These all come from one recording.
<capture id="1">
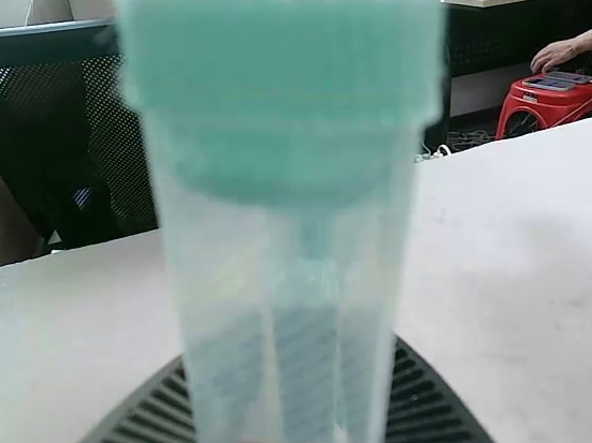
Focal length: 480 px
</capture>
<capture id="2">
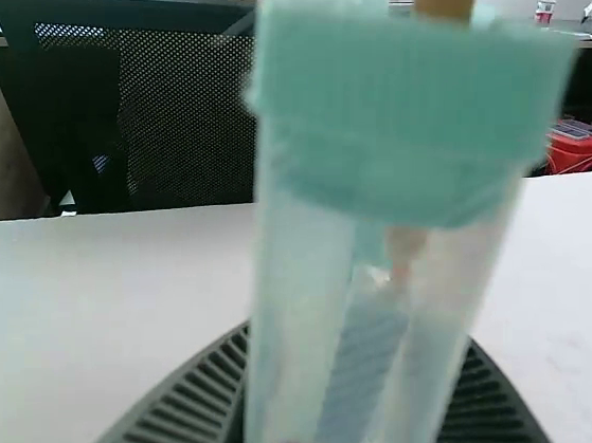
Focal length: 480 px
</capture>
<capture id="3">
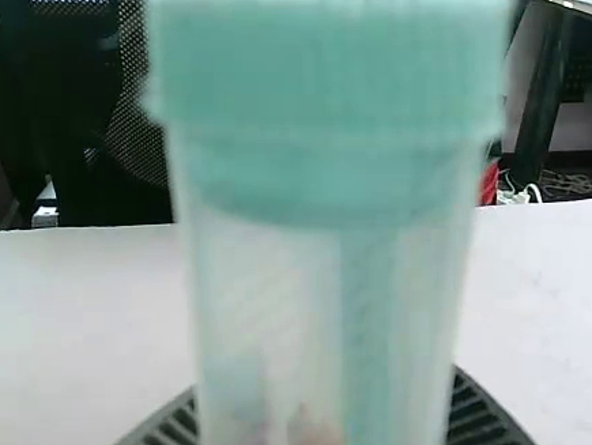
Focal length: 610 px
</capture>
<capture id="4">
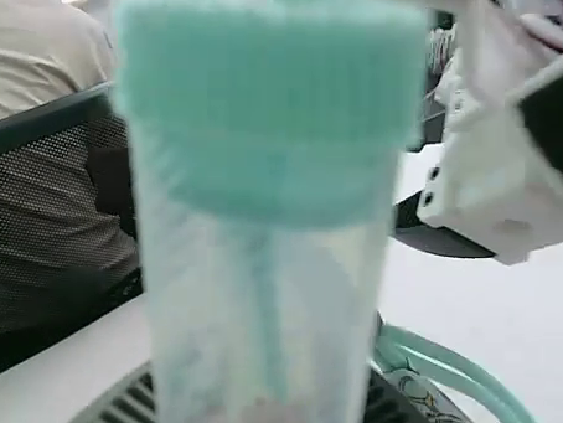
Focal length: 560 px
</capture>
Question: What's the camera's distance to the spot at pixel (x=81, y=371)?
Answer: Estimated at 513 mm.

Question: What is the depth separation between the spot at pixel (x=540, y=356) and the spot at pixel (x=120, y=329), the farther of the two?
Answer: Looks like 192 mm.

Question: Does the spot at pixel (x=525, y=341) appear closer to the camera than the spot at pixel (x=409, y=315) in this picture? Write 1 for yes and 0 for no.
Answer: 1

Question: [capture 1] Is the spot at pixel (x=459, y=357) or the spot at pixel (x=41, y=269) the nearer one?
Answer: I'd say the spot at pixel (x=459, y=357).

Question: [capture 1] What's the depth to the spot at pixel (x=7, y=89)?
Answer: It's 550 mm away.

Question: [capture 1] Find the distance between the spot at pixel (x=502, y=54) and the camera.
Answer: Close to 2103 mm.

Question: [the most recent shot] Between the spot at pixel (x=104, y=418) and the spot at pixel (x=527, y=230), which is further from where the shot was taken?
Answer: The spot at pixel (x=527, y=230) is farther.

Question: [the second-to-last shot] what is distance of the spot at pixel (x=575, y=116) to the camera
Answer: Approximately 2209 mm.

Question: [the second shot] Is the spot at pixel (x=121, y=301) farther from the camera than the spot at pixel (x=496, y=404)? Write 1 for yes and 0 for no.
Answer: 1

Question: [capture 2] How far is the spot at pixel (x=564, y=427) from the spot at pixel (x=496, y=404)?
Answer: Straight line: 164 mm.

